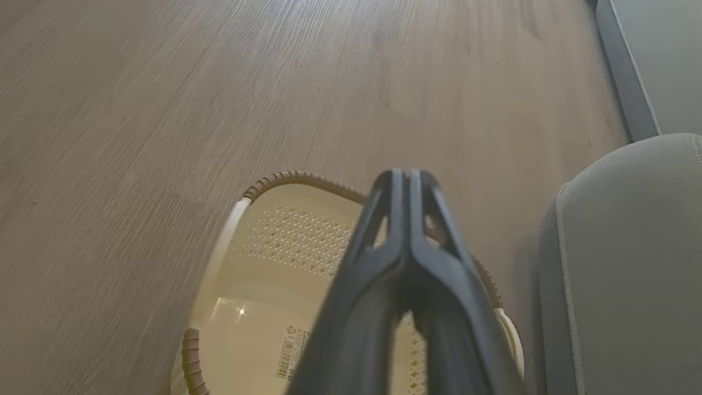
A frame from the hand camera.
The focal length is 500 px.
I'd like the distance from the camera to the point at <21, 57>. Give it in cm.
56 centimetres

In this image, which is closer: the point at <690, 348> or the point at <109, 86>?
The point at <690, 348>

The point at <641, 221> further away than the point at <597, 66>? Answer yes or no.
No

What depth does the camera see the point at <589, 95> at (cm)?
123 centimetres

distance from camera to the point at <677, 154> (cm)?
58 centimetres

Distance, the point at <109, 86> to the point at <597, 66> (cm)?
131 centimetres

